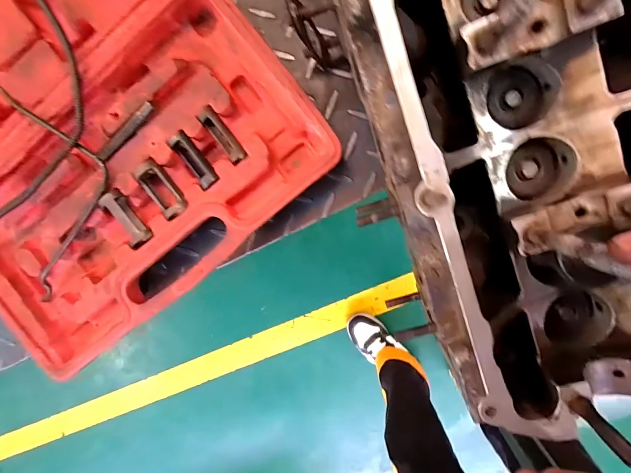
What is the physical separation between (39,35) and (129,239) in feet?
0.635

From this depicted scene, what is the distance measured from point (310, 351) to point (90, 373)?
1012 mm

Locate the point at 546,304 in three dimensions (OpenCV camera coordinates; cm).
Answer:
(13.0, 3.9, 19.2)

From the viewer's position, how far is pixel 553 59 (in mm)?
167

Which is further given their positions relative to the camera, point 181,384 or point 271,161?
point 181,384

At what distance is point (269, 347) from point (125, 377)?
550mm

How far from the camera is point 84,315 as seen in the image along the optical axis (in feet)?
1.041

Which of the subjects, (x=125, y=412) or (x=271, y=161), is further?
(x=125, y=412)

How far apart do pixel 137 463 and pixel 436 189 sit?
1961 mm

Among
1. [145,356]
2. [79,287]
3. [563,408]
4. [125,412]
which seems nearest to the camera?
[563,408]

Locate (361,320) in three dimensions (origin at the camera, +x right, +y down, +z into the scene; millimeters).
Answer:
(136, 250, 1011)

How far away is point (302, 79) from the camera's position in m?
0.298

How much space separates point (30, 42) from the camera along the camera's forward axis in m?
0.295

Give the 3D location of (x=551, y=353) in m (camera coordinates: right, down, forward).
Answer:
(0.134, 0.067, 0.193)

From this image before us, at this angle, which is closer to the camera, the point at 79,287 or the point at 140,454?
the point at 79,287

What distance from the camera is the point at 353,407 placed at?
1.178m

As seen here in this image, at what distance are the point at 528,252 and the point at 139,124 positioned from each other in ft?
0.957

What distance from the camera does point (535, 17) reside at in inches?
6.06

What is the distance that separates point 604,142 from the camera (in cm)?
16.7

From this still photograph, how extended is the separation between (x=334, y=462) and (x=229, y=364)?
54.8 centimetres

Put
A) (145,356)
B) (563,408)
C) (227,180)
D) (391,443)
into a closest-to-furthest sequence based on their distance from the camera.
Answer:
(563,408)
(227,180)
(391,443)
(145,356)

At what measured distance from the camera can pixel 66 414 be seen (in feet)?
4.276

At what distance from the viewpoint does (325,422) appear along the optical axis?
4.002 feet
